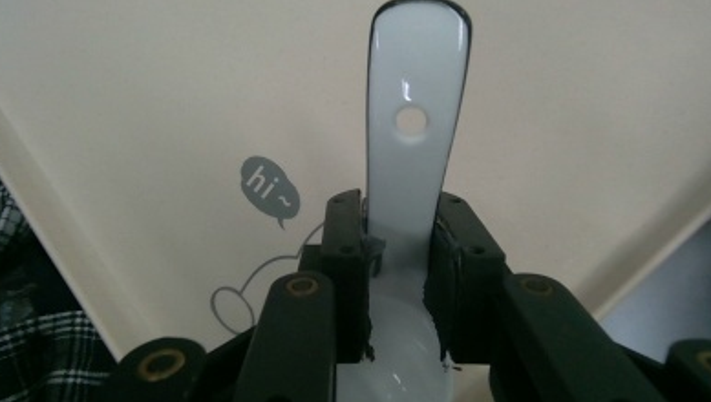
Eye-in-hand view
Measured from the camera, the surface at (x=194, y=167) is 6.8 in away.
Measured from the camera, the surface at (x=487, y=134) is 5.9 in away.
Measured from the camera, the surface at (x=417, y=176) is 3.3 in away.
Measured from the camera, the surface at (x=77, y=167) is 7.3 in away.
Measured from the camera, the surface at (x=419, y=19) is 2.9 in away.
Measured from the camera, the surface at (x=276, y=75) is 6.8 in away.
